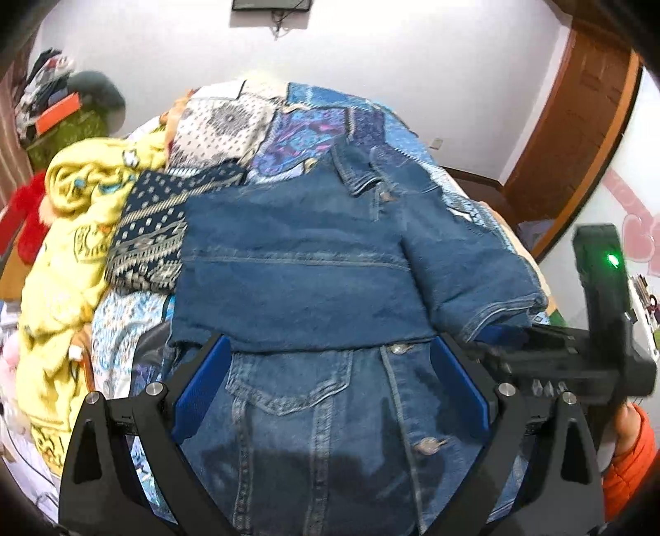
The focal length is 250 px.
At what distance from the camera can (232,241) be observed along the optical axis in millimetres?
273

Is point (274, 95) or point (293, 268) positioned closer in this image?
point (293, 268)

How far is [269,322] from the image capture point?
0.227 m

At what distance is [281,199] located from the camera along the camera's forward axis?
0.310 m

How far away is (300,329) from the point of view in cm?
22.6

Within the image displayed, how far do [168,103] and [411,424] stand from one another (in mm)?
1691

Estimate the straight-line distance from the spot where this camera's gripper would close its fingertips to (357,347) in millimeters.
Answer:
100

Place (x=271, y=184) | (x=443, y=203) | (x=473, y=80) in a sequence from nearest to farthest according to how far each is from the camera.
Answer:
(x=271, y=184), (x=443, y=203), (x=473, y=80)

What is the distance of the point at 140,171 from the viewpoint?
0.350 meters

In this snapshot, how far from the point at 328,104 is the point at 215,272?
1.923 feet

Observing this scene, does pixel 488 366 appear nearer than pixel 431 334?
Yes

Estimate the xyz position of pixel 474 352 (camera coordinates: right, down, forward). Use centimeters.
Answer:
(10.6, 6.3, 15.8)

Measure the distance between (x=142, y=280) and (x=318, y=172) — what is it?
275mm

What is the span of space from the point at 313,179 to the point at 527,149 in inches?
87.39

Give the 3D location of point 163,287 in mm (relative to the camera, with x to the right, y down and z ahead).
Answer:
(-207, 27, 264)

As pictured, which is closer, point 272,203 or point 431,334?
point 431,334

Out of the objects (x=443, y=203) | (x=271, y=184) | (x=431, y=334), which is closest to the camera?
(x=431, y=334)

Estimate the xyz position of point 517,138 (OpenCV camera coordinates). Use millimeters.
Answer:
(1624, -1112, 1543)

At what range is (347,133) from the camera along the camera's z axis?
0.487 metres

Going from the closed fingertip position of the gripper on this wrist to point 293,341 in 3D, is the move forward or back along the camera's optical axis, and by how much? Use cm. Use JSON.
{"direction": "forward", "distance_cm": 8.7}

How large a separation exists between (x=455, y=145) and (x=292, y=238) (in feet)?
6.182

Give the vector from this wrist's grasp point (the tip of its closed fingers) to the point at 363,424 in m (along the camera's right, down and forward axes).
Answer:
(0.024, 0.079, 0.026)

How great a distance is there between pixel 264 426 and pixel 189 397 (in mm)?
119

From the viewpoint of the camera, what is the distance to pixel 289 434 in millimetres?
150

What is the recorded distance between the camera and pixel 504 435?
0.146ft

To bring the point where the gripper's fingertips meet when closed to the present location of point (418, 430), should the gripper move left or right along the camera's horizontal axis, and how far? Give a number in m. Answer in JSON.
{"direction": "right", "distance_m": 0.065}

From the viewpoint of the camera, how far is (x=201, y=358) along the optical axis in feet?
0.274
